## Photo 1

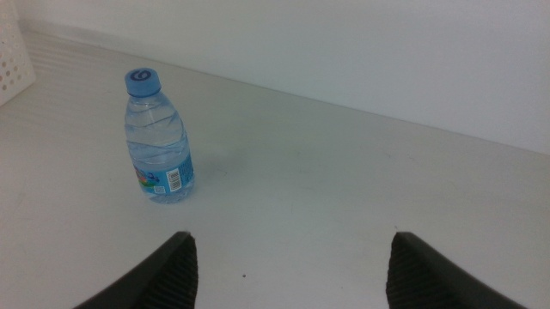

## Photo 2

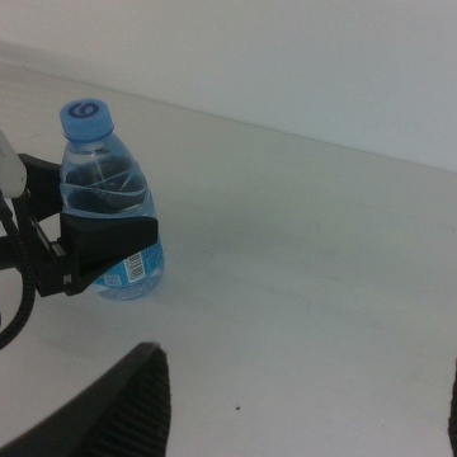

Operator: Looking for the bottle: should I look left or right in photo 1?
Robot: Left
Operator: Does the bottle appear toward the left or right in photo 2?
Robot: Left
